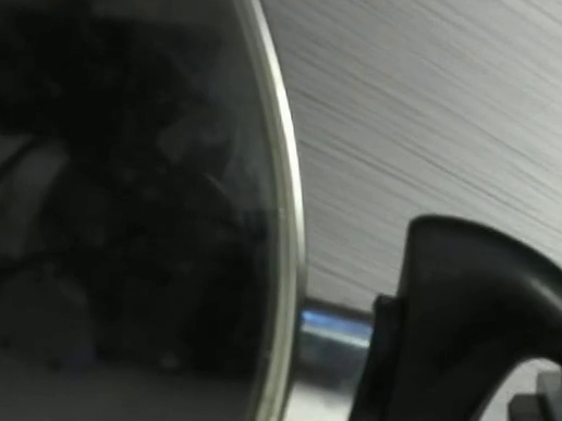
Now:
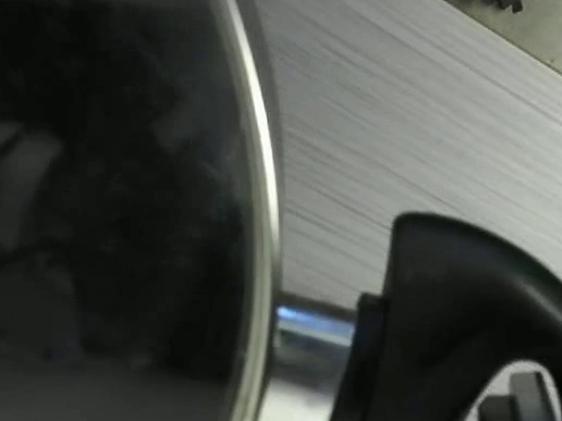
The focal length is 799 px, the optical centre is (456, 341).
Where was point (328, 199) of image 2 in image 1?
[413, 155]
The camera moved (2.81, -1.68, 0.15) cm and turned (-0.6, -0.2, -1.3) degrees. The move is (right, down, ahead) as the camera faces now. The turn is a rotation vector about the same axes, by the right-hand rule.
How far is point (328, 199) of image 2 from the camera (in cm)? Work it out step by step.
Same point in image 1: (413, 155)
Lens distortion: small
Corrected for the turn = (413, 155) rotated by (0.6, 0.2, 1.3) degrees = (420, 145)
Disparity in x = 420 − 328 = 92 px
Pixels from centre = 420 − 456 = -36 px
Depth = (focal length × move right − pixels from centre × move ahead) ÷ disparity = (799 × 2.81 − (-36) × 0.15) ÷ 92 = (2245.19 − (-5.4)) ÷ 92 = 2250.59 ÷ 92 = 24.5 cm
